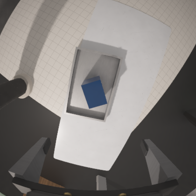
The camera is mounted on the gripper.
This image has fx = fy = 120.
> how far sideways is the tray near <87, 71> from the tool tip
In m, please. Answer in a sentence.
With respect to the gripper tips, the lateral displacement of the tray near <87, 71> is 0.030 metres left.
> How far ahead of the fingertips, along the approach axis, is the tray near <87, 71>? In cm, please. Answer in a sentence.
The along-axis distance from the fingertips to the tray near <87, 71> works out to 29.2 centimetres.
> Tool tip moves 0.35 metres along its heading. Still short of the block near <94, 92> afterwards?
nope
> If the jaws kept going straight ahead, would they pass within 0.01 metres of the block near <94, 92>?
nope
